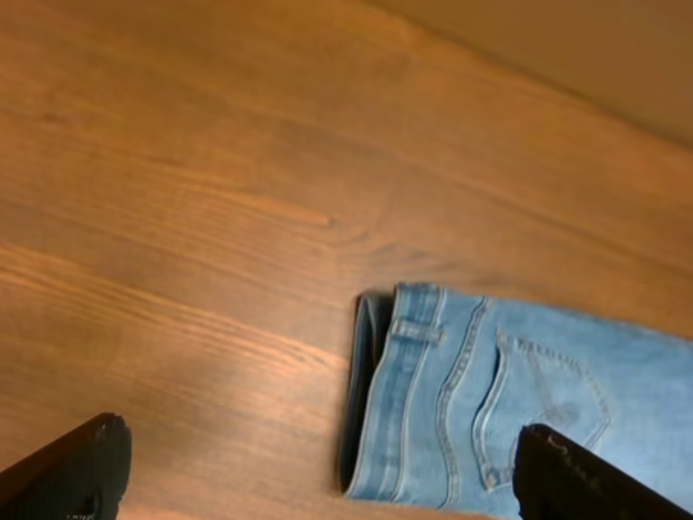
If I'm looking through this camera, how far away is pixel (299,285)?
Pixel (299,285) sits about 0.458 m away.
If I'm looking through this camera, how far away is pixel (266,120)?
Pixel (266,120) sits about 0.483 m away.
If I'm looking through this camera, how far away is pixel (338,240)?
Pixel (338,240) sits about 0.479 m away.
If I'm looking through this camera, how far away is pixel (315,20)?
Pixel (315,20) sits about 0.522 m away.
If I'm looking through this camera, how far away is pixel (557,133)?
Pixel (557,133) sits about 0.581 m away.
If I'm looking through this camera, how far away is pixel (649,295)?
Pixel (649,295) sits about 0.570 m away.
